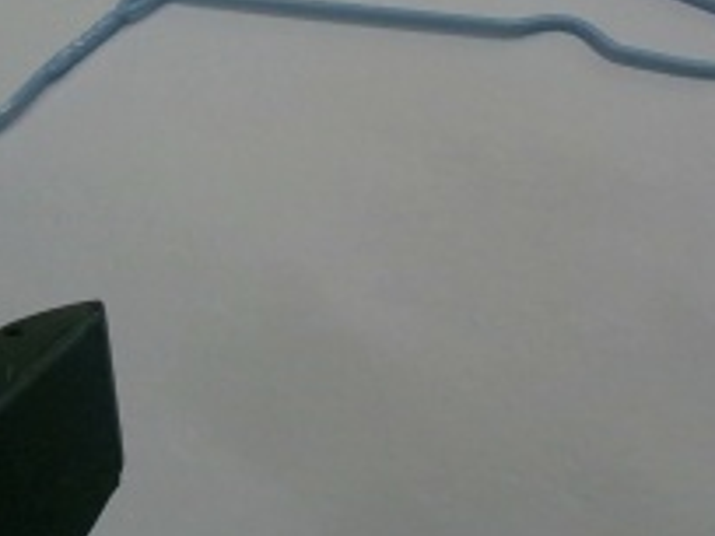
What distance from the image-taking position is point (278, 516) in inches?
7.16

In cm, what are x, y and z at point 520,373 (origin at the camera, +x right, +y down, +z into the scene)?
(4.3, 2.7, 19.5)

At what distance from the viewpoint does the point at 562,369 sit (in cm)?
19.4

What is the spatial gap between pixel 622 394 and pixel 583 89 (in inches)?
4.20

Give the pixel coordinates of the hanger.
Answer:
[362,8]

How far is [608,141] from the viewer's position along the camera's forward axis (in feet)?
0.766

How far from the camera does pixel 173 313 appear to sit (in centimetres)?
21.6

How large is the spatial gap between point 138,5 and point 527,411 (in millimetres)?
206

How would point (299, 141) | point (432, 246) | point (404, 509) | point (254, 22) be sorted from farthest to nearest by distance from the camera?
point (254, 22)
point (299, 141)
point (432, 246)
point (404, 509)

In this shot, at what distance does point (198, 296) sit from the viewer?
0.717 feet

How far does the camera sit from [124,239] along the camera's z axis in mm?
232

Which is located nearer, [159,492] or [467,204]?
[159,492]

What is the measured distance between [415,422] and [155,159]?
122 millimetres

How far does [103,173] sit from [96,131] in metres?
0.019

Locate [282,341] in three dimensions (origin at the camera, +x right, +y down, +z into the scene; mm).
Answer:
(-20, 20, 208)

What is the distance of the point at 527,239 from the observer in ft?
0.712

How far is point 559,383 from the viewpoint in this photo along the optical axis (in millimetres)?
192

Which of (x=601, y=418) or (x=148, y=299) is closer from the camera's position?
(x=601, y=418)
